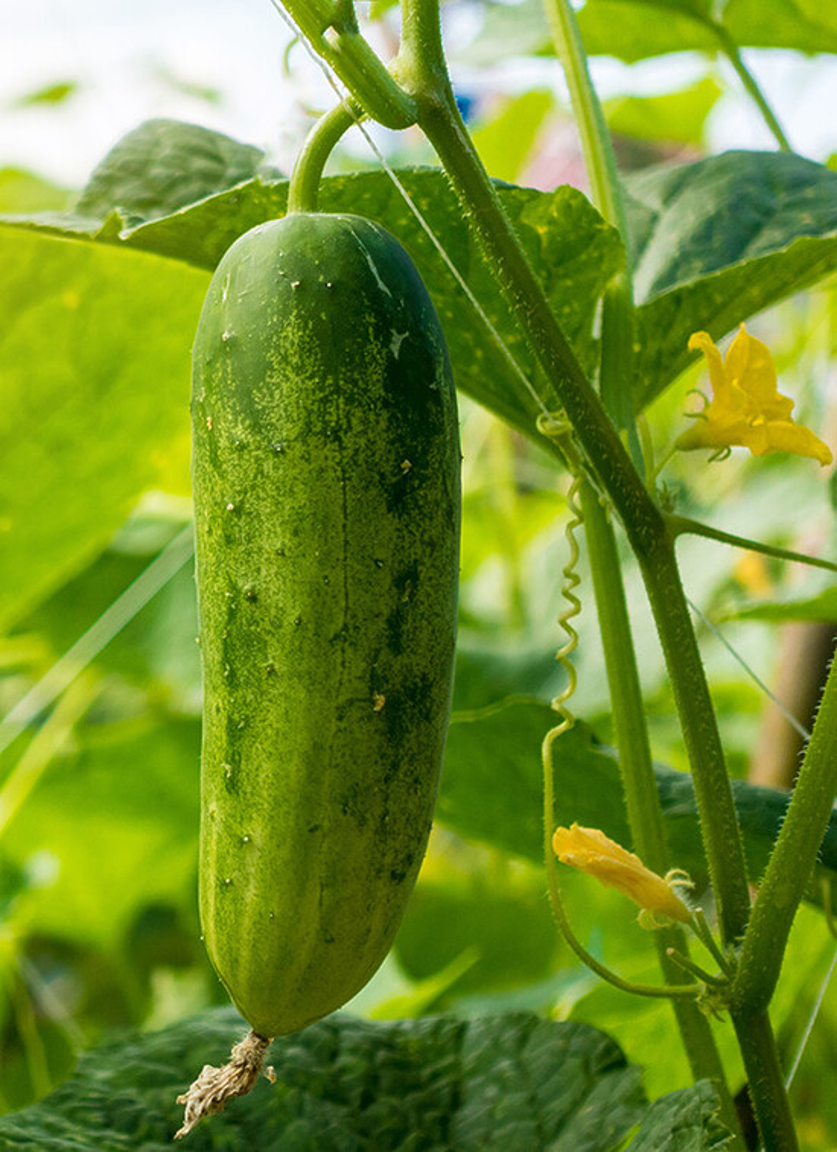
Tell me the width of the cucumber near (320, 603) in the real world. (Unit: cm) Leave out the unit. 5.3
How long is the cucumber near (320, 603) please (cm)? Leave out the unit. 16.5
